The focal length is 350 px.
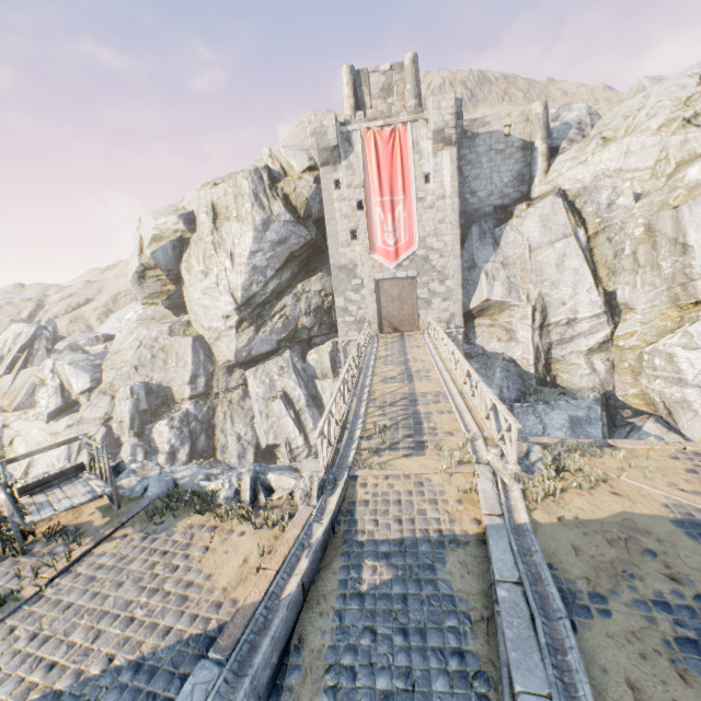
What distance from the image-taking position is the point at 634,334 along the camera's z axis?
63.8ft

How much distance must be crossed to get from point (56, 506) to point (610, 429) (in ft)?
76.5

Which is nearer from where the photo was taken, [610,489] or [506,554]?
[506,554]

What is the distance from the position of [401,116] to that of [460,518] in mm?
24110

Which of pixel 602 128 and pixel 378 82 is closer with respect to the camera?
pixel 602 128

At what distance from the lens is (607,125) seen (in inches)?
915

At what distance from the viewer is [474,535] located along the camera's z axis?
6582mm

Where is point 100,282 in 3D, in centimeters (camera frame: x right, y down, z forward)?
(-4405, -1205, 6169)

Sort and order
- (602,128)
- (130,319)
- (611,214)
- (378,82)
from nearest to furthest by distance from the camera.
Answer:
(611,214) → (602,128) → (378,82) → (130,319)

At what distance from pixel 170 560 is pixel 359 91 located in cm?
3177

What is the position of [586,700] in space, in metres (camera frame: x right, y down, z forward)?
(2.52, 3.73, 3.74)

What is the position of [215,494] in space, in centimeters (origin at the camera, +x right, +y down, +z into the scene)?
(-318, 339, 825)

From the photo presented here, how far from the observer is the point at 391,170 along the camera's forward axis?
23.2 m

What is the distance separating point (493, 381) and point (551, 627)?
64.0ft

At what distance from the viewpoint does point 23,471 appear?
971 inches

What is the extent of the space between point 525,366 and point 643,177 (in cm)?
1300

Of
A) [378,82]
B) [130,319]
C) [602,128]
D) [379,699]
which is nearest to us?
[379,699]

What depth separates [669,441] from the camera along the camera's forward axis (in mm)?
8219

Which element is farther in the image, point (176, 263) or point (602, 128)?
point (176, 263)

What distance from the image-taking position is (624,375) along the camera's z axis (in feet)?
64.5

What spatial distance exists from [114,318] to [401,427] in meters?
42.1

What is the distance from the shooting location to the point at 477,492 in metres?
7.45

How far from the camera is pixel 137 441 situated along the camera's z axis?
2427 centimetres
